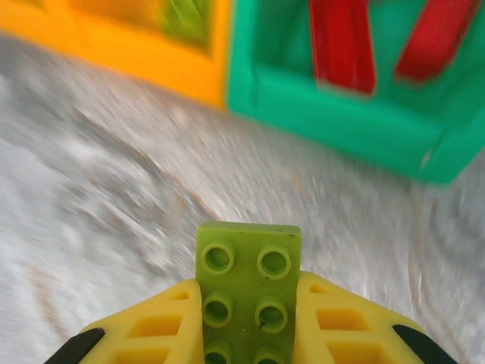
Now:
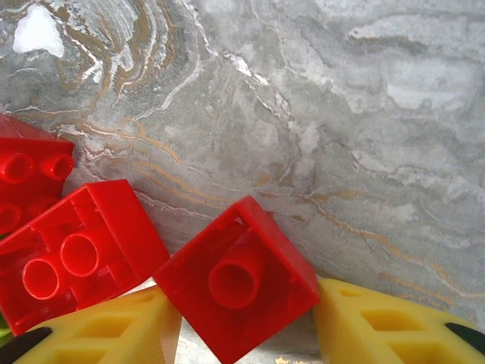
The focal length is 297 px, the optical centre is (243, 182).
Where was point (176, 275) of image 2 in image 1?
moved
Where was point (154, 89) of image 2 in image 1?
out of view
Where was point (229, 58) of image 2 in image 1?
out of view
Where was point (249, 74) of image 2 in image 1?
out of view
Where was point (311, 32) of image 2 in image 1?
out of view
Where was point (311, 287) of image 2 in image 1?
on the gripper
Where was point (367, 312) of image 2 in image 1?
on the gripper
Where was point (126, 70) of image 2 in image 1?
out of view
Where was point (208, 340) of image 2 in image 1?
moved
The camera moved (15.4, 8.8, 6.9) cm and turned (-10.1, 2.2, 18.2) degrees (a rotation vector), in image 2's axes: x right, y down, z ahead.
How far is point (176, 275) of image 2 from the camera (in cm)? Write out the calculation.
Match in image 1: it moved, so can't triangulate
Estimated depth ~ 7.9 cm
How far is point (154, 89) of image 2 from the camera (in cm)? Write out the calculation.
Match in image 1: out of view, so can't triangulate
Estimated depth ~ 10.0 cm
